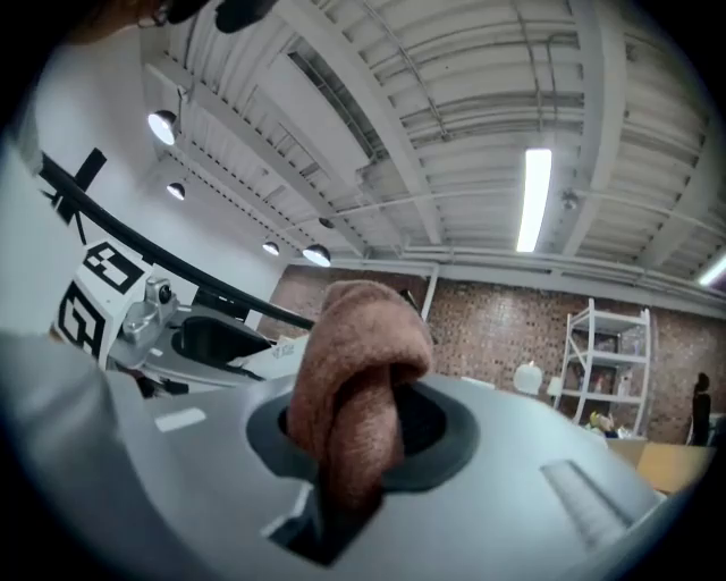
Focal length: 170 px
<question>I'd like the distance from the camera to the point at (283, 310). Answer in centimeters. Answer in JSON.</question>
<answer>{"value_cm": 105.9}</answer>
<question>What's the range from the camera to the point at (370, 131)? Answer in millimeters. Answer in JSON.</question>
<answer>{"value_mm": 1564}</answer>
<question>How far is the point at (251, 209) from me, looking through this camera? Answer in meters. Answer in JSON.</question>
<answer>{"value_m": 4.587}</answer>
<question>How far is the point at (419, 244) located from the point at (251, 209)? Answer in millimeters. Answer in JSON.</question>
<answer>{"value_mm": 5135}</answer>
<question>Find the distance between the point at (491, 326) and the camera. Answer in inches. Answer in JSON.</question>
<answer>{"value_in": 80.6}</answer>
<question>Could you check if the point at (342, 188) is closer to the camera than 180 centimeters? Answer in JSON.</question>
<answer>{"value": false}</answer>
